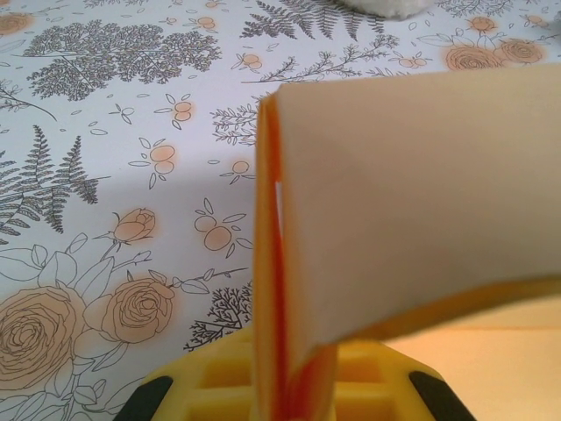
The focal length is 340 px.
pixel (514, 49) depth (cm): 24
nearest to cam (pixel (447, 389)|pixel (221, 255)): pixel (447, 389)
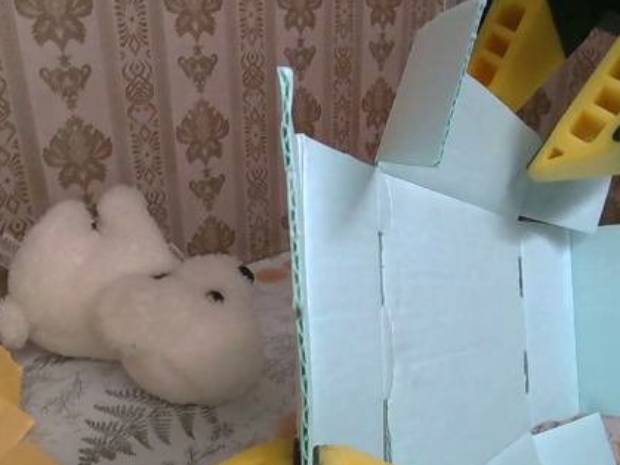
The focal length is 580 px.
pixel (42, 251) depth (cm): 47
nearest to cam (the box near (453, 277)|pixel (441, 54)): pixel (441, 54)
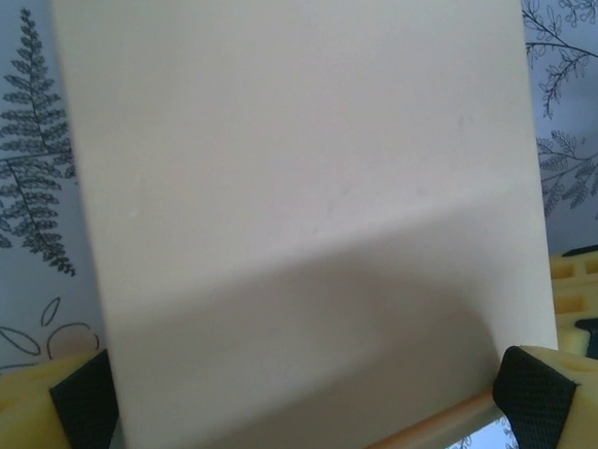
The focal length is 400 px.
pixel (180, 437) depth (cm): 7
